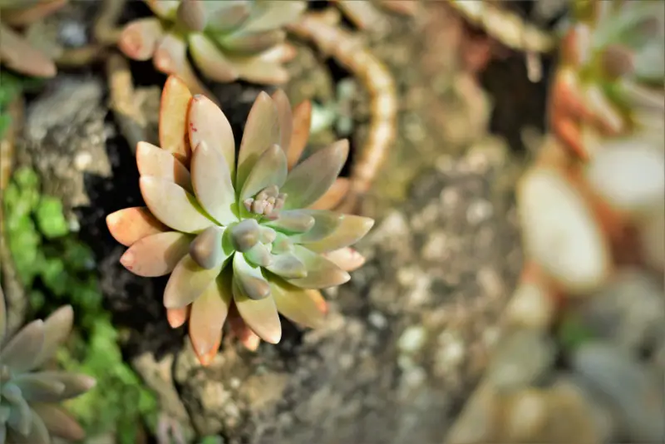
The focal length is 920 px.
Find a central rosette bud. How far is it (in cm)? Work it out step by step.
Location: (266, 202)
Edges: (246, 208), (286, 196)
Size in the image = √((286 − 246)² + (208 − 196)²) = 42 px
Real size ≈ 1.2 cm
Distance = focal length × real size ÷ size in the image = 920 × 1.2 ÷ 42 = 26.3 cm
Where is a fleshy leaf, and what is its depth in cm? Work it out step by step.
Location: (257, 135)
Edges: (238, 190), (269, 96)
Size in the image = √((269 − 238)² + (190 − 96)²) = 99 px
Real size ≈ 2.9 cm
Distance = focal length × real size ÷ size in the image = 920 × 2.9 ÷ 99 = 26.9 cm
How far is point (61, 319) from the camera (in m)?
0.28
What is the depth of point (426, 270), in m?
0.33
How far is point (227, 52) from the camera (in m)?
0.29
